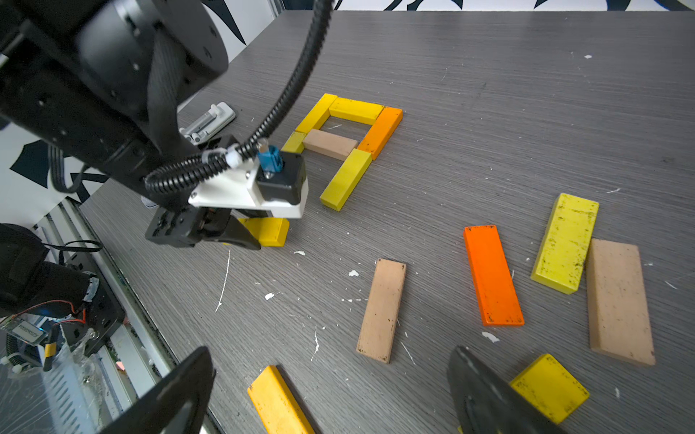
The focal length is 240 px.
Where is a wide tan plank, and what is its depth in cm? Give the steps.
Location: (618, 301)
Edges: (615, 242), (623, 359)
Apparent size = √((623 − 615)² + (359 − 242)²) = 117 px
Physical size ≈ 8.9 cm
Distance from the camera = focal length × physical size / apparent size = 240 × 8.9 / 117 = 18.3 cm
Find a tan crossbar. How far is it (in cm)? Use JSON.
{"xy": [329, 143], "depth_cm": 37.0}
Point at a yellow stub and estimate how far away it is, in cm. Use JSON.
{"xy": [294, 142], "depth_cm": 39.5}
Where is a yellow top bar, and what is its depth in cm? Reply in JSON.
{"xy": [355, 110], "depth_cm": 38.9}
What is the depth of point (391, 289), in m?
0.245
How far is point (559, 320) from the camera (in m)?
0.206
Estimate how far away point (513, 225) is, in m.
0.252
